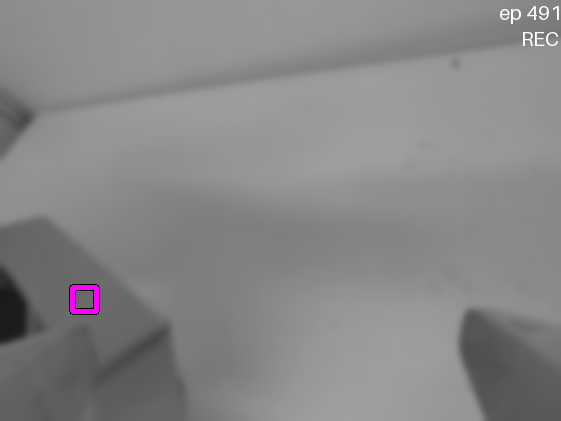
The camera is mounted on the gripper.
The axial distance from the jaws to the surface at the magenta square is 5.4 cm.
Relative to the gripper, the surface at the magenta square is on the left.
